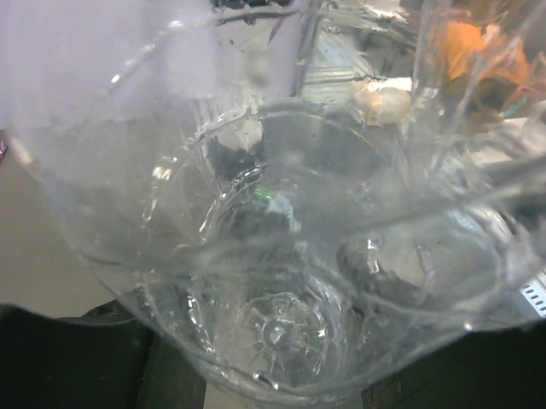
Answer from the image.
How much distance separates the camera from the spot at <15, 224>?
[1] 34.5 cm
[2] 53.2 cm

2

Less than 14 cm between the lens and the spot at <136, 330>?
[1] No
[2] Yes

2

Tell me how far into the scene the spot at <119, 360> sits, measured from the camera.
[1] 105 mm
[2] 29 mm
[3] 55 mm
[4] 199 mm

3

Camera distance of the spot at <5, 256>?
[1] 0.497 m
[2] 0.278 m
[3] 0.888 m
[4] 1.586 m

1

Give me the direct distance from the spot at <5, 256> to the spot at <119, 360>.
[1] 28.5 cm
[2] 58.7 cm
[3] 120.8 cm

2

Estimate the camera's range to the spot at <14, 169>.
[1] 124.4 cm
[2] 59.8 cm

2

